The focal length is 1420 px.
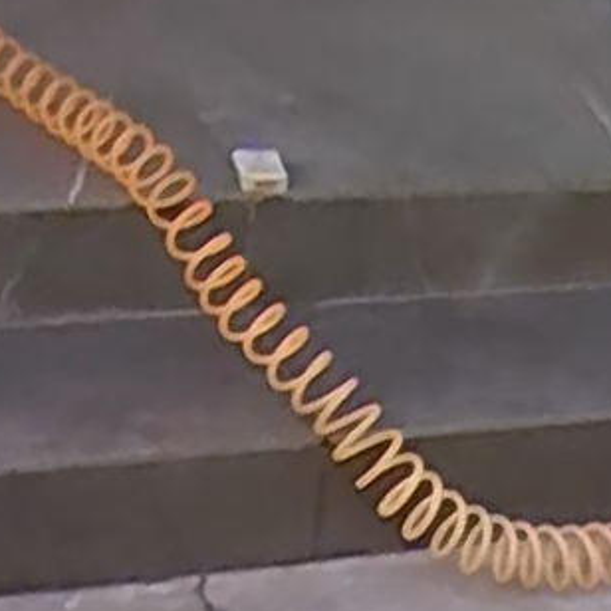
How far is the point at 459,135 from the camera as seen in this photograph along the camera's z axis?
1.685 metres

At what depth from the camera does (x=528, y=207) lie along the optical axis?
171.0 cm

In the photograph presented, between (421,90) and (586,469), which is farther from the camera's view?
(421,90)

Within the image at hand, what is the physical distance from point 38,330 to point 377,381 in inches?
16.53

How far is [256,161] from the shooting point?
1.644 metres

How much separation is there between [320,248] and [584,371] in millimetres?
319

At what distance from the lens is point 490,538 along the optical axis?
148.6 cm

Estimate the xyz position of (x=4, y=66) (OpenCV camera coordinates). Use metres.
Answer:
(-0.369, -0.294, 1.736)

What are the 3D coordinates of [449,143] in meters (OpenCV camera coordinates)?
(0.165, -0.187, 1.686)

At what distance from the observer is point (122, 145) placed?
5.246ft

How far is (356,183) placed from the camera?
65.77 inches

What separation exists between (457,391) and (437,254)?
0.830 feet

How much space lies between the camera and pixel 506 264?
173.9 cm

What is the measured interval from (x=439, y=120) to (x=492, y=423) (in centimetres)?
39.5

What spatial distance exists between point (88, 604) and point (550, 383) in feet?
1.786

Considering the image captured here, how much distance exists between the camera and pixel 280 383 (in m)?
1.460

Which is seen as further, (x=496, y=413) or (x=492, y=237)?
(x=492, y=237)

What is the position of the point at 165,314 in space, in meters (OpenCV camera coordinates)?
(-0.159, 0.010, 1.616)

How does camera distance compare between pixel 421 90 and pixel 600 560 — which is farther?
pixel 421 90

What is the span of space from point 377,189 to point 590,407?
0.353 m

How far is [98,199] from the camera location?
5.245 feet
